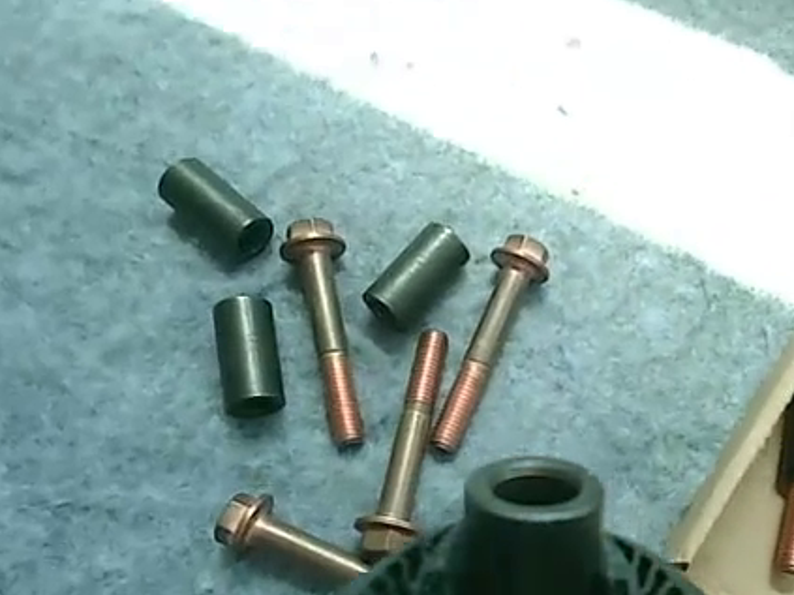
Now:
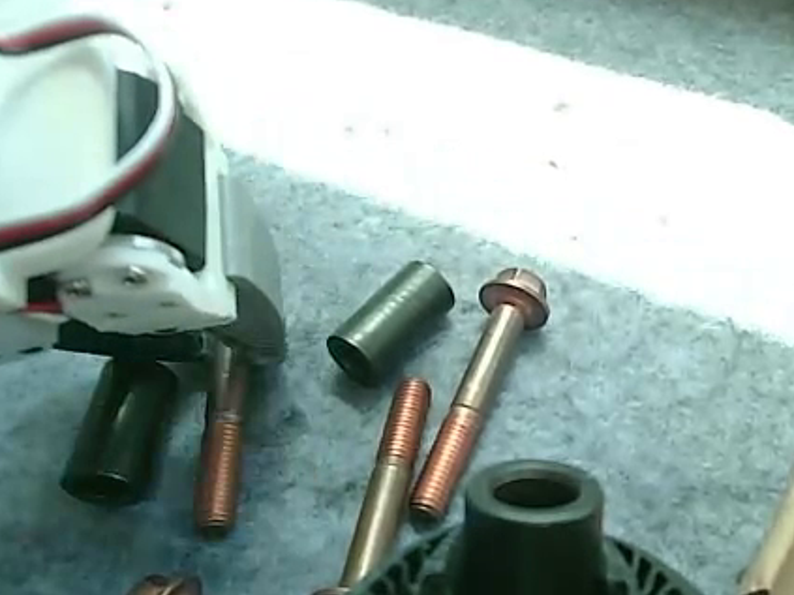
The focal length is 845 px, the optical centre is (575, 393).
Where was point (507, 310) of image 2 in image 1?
[513, 274]
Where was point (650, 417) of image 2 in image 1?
[626, 372]
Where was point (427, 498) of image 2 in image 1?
[444, 438]
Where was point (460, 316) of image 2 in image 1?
[474, 267]
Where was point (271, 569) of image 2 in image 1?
[325, 487]
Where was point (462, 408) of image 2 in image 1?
[473, 362]
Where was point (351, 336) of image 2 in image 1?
[381, 295]
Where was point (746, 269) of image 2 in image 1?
[723, 232]
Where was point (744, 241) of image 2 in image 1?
[726, 202]
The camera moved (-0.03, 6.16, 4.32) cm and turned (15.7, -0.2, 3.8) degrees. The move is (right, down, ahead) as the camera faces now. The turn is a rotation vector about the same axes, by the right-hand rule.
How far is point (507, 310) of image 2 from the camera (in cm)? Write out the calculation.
In image 1: (513, 274)
Lens distortion: small
Corrected for the turn = (513, 274) rotated by (-15.7, 0.2, -3.8) degrees = (516, 511)
Shift in y = 511 - 310 = 201 px
Pixels from centre = 511 - 393 = 118 px
Depth = (focal length * move down - pixels from centre * move ahead) / shift = (845 * 6.16 - 118 * 4.32) / 201 = (5205.2 - 509.76) / 201 = 4695.44 / 201 = 23.4 cm
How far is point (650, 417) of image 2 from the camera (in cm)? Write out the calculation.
In image 1: (626, 372)
Lens distortion: small
Corrected for the turn = (626, 372) rotated by (-15.7, 0.2, -3.8) degrees = (637, 604)
Shift in y = 604 - 417 = 187 px
Pixels from centre = 604 - 393 = 211 px
Depth = (focal length * move down - pixels from centre * move ahead) / shift = (845 * 6.16 - 211 * 4.32) / 187 = (5205.2 - 911.52) / 187 = 4293.68 / 187 = 23.0 cm
